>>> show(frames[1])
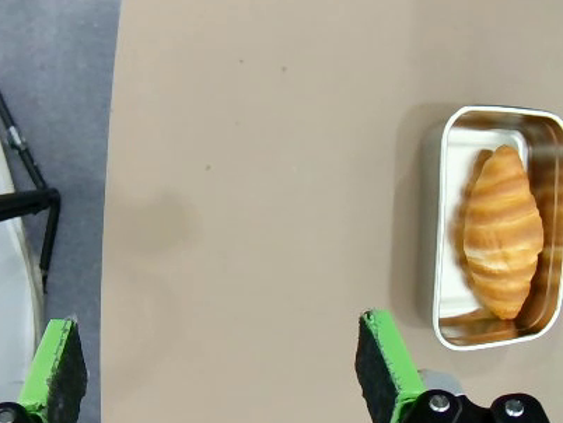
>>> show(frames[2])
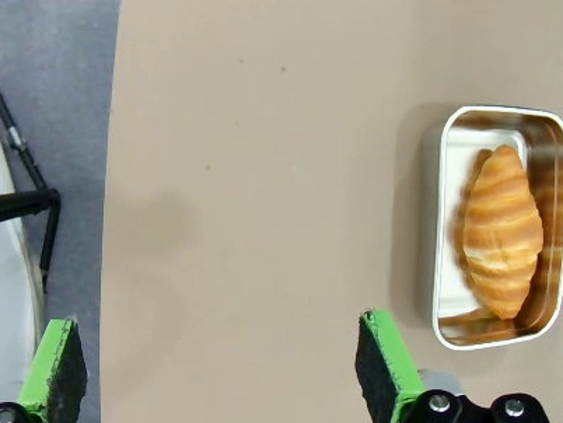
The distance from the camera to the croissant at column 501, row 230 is 0.381 m.
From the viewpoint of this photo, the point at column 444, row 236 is 0.424 m away.
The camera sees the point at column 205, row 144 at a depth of 0.381 m.
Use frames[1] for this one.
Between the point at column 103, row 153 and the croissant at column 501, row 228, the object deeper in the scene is the point at column 103, row 153.
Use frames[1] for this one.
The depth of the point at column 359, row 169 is 0.404 m.
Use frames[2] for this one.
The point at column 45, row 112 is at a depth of 1.251 m.
